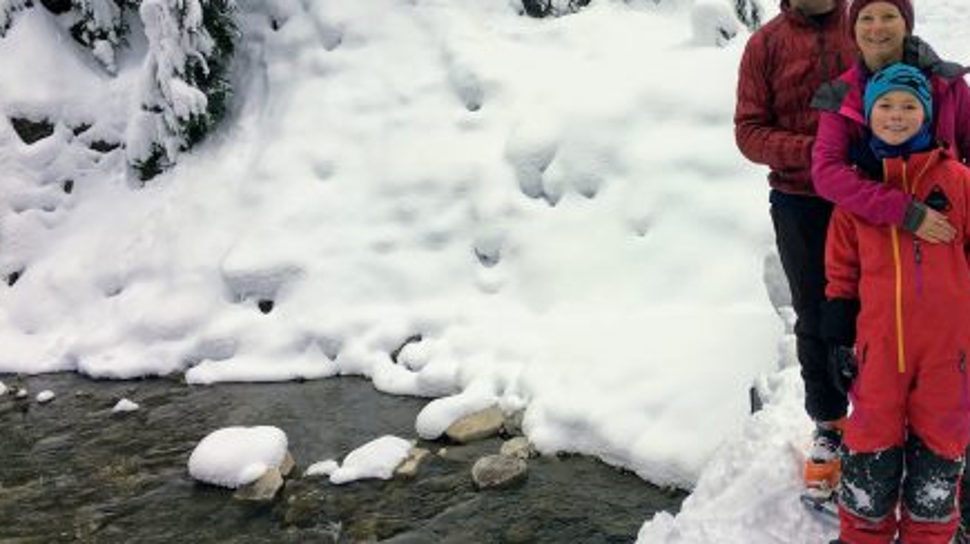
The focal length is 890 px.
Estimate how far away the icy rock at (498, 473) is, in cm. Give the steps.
Endpoints: (470, 474), (527, 466)
Real span ≈ 40.1 cm
Span in the image = √((527 - 470)² + (474 - 466)²) = 58 px
Distance from the camera = focal length × real span / span in the image = 890 × 40.1 / 58 = 615.3 cm
